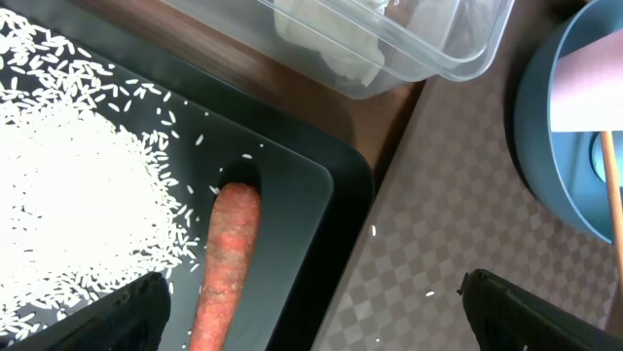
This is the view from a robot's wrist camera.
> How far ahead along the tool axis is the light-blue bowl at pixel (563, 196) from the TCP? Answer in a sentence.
The approach-axis offset between the TCP and the light-blue bowl at pixel (563, 196) is 4.9 in.
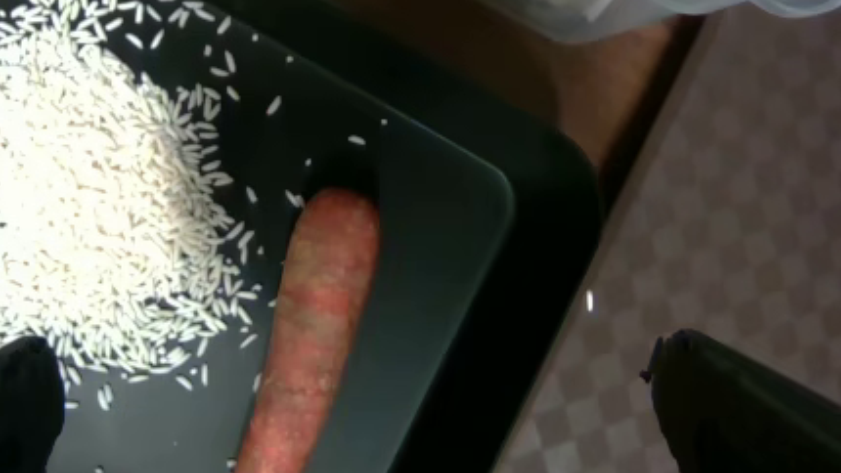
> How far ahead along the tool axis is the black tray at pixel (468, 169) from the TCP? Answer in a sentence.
The approach-axis offset between the TCP and the black tray at pixel (468, 169) is 4.9 in.
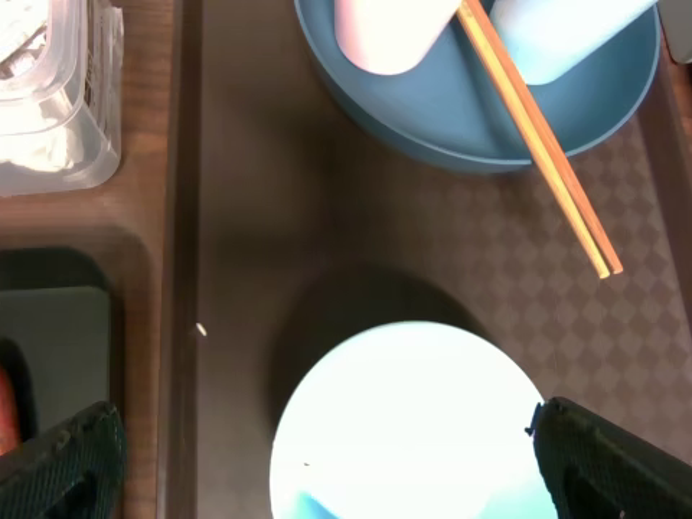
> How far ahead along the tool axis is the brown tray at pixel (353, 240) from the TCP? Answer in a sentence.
The approach-axis offset between the TCP and the brown tray at pixel (353, 240) is 6.4 in.
